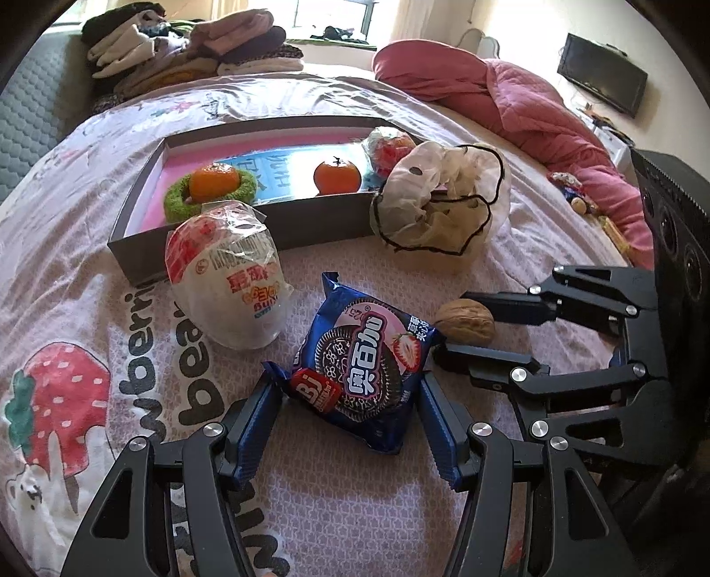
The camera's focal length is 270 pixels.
Of the blue cookie packet at x=362, y=369 and the pink quilt at x=510, y=98, which is a longer way from the camera?
pink quilt
What's the range from the camera to the cream drawstring pouch at x=437, y=207 in cm? Just the number.
17.0
So how far away from us is the wrapped snack at x=386, y=144 in this picture in cm? Just the number.
21.5
What is the distance between the camera and the white wrapped bun at x=229, y=278 in cm? Just the number.
9.7
Work out which of point x=443, y=270 and point x=245, y=515 is closer to the camera.
point x=245, y=515
Using depth, how far is the pink quilt at x=510, y=98 from the dark box at x=133, y=249 in cm? Just the number.
87.0
